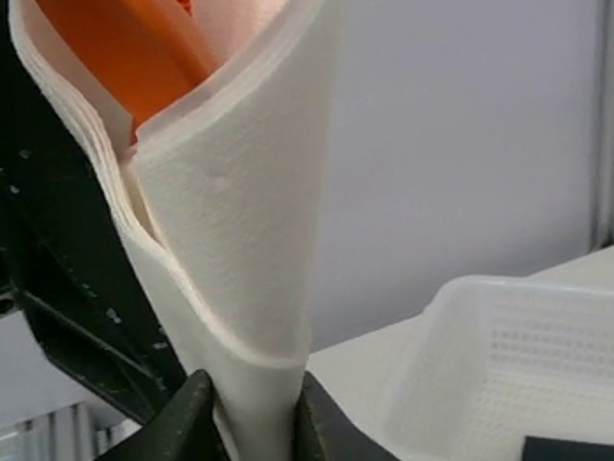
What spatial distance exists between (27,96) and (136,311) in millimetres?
52

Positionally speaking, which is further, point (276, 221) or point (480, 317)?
point (480, 317)

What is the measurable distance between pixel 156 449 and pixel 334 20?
64mm

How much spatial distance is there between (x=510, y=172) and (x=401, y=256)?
172mm

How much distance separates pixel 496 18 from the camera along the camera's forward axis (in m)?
0.81

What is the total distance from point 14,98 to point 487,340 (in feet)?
2.21

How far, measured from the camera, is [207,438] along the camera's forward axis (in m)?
0.10

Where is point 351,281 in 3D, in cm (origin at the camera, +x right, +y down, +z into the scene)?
(5.6, 6.7, 88.7)

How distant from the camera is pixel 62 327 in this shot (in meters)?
0.19

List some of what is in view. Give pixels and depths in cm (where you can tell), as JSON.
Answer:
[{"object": "orange spoon", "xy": [112, 32], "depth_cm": 10.0}, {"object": "napkin", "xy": [235, 228], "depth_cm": 10.2}, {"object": "white mesh bin", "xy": [570, 368]}]

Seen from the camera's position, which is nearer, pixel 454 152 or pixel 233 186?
pixel 233 186

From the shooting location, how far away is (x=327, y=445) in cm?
10.0

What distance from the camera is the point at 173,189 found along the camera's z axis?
0.10m

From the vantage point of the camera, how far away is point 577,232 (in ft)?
3.19

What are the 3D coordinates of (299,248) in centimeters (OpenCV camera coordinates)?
(-0.1, 0.3, 10.9)

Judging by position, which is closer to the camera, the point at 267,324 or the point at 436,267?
the point at 267,324

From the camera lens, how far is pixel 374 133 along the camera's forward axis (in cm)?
81.4

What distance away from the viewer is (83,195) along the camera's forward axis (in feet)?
0.50
